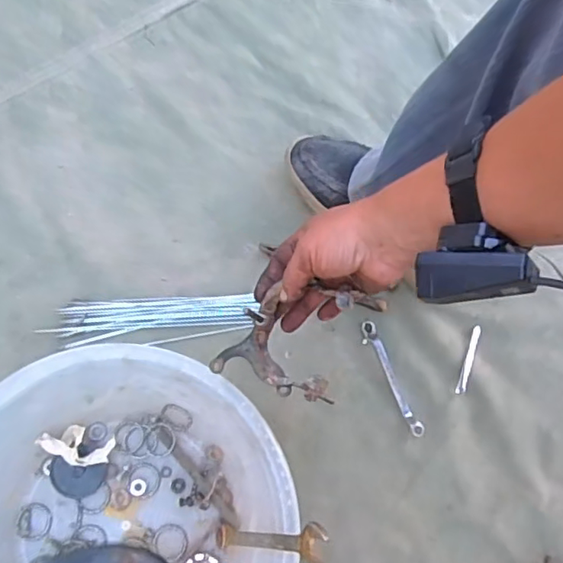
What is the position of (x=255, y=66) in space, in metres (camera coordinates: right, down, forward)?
(-0.035, -0.288, 0.772)

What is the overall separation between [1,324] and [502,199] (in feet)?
1.85

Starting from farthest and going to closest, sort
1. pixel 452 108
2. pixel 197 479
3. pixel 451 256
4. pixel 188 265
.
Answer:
pixel 188 265 → pixel 197 479 → pixel 452 108 → pixel 451 256

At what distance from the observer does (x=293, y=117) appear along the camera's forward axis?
75.1 cm

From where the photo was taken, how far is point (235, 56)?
773mm

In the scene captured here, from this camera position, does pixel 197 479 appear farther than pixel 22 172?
No

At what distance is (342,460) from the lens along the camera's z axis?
2.139ft

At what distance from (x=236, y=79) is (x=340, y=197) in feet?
0.79

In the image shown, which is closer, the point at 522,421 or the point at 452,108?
the point at 452,108

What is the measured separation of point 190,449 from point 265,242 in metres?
0.26

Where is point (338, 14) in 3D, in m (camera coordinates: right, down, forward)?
(0.078, -0.366, 0.788)

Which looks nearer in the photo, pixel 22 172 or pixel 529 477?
pixel 529 477

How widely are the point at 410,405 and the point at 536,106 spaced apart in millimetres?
420

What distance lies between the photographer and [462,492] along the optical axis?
0.64 meters

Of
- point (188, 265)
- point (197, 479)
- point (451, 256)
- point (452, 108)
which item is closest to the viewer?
point (451, 256)

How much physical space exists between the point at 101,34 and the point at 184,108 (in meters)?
0.15

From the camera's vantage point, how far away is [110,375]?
569mm

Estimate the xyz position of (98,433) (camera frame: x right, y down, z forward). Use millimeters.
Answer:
(-200, 167, 630)

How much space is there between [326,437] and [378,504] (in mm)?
91

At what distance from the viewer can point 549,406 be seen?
662mm

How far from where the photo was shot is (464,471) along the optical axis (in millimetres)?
644

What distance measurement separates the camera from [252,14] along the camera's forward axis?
78.3 cm

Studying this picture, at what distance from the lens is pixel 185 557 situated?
601 mm
